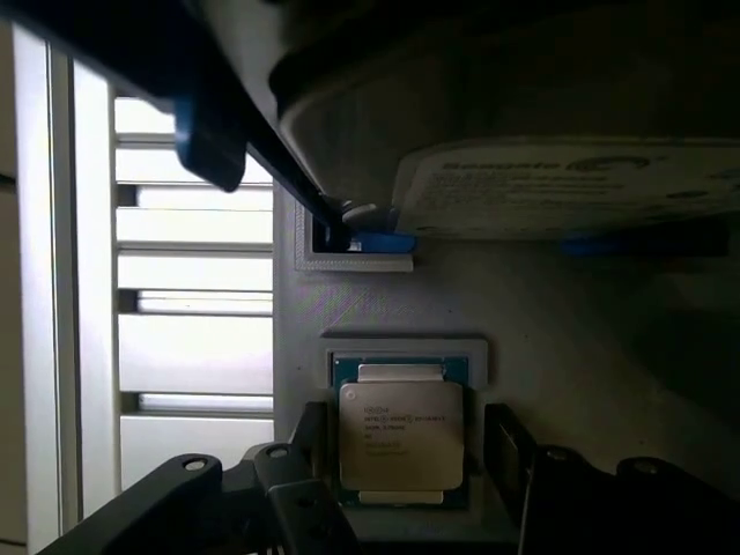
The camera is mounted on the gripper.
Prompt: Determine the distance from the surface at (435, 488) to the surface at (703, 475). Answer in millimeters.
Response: 100

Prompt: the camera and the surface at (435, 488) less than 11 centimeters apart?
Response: no

